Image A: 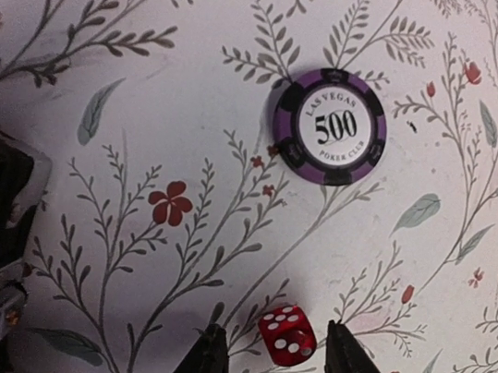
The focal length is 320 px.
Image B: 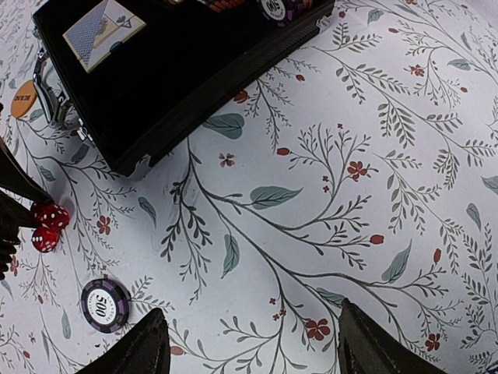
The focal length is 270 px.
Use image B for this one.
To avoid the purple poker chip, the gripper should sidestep right.
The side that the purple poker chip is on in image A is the right.
